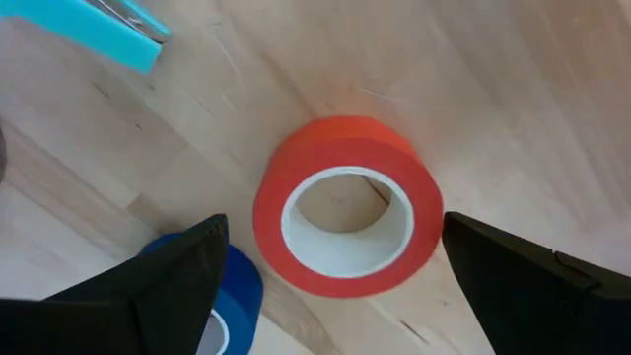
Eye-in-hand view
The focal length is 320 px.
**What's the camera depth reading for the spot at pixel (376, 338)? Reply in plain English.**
The estimated depth of the spot at pixel (376, 338) from the camera is 16.1 centimetres.

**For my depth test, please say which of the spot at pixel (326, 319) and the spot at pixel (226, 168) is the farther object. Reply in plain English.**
Between the spot at pixel (326, 319) and the spot at pixel (226, 168), the greater distance from the camera belongs to the spot at pixel (326, 319).

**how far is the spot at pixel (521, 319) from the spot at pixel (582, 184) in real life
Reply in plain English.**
Straight-line distance, the spot at pixel (582, 184) to the spot at pixel (521, 319): 7.8 centimetres.

